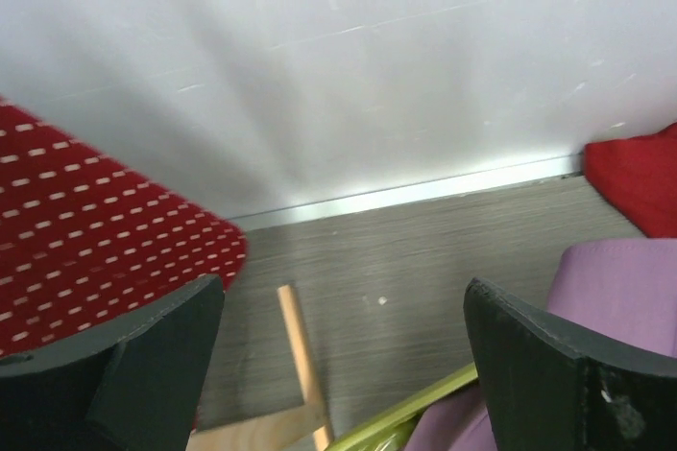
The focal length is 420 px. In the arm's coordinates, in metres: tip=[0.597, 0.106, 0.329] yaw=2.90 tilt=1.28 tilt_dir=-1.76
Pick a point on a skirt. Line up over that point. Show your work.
Skirt: pixel (658, 288)
Spot straight below the gripper: (396, 367)
Offset right in the image ≈ 0.165 m
Offset up in the image ≈ 0.022 m
Image right, in the arm's axes = (cos(yaw), sin(yaw)) = (cos(2.90), sin(2.90)) = (-0.971, 0.239)
Image up, in the arm's axes = (-sin(yaw), cos(yaw)) = (-0.239, -0.971)
Move = offset right × image right + offset up × image up = 0.165 × (-0.971, 0.239) + 0.022 × (-0.239, -0.971) = (-0.165, 0.018) m
Goal = tip + move = (0.597, 0.106) + (-0.165, 0.018) = (0.432, 0.124) m
Distance to move = √((-0.165)² + 0.018²) = 0.166 m
Lined up before moving (within 0.02 m)? 0.166 ≥ 0.02, so no
